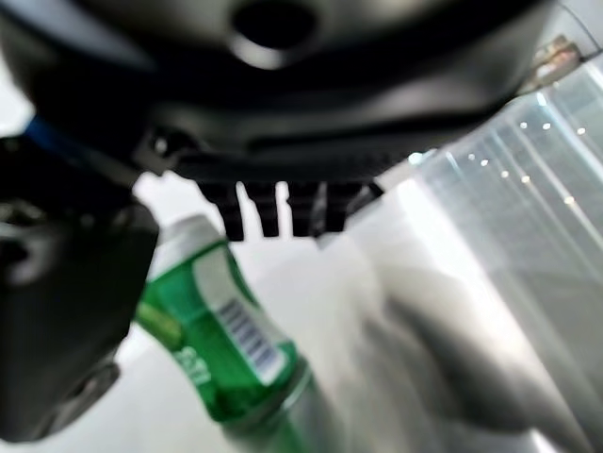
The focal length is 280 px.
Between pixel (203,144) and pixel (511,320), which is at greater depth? Pixel (511,320) is the farther one.
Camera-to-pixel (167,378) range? Its depth is about 19.3 centimetres.
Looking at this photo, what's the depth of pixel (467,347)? About 12.8 centimetres.
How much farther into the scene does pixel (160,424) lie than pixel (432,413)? 5.0 centimetres farther.
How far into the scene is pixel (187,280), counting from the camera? The camera is 10.8 centimetres from pixel (187,280).
